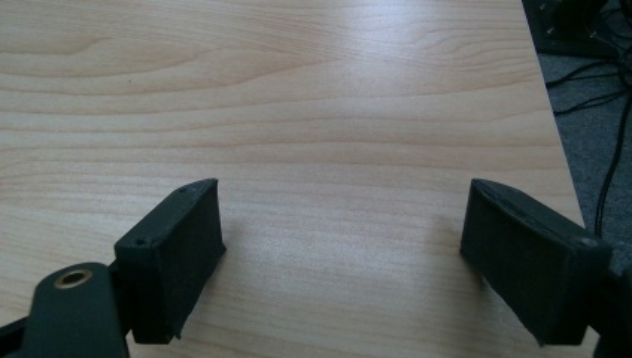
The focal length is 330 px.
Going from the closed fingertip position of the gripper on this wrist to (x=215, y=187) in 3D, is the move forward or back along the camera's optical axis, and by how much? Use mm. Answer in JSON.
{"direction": "back", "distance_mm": 27}

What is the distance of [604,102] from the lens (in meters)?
1.02

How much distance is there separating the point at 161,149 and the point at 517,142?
5.35 inches

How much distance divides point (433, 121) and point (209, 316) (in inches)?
4.16

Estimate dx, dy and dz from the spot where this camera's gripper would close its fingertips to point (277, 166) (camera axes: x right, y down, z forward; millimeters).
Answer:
(-22, -11, 6)

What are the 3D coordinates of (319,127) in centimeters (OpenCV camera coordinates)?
(0.2, -2.0, 12.7)

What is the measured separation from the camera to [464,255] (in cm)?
10.2

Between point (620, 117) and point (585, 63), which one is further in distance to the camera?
point (585, 63)

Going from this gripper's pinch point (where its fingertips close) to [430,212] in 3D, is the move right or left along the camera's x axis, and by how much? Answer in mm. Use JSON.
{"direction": "right", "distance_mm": 30}

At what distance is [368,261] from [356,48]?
0.10m

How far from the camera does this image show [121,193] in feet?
0.37

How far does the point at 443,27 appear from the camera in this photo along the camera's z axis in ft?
0.51

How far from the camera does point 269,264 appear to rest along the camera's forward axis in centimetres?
10.2

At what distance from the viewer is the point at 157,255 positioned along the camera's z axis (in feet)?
0.20

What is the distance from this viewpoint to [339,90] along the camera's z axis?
136 mm

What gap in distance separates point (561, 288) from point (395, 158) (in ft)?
0.22

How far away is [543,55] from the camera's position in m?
1.12

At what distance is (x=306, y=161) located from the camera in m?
0.12

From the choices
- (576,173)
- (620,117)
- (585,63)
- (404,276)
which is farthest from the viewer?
(585,63)

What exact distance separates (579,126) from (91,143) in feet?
4.07

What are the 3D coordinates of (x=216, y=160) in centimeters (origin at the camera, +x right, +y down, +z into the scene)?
(-3.6, -0.7, 12.0)

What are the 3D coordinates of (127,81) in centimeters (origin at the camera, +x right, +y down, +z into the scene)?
(-8.1, -4.2, 13.9)

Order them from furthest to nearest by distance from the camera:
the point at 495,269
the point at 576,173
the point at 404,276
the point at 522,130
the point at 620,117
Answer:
the point at 620,117, the point at 576,173, the point at 522,130, the point at 404,276, the point at 495,269

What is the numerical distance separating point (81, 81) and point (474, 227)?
163 mm

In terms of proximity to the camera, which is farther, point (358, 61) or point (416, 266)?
point (358, 61)

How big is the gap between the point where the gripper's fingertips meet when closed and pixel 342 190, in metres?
0.003

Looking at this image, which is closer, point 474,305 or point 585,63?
point 474,305
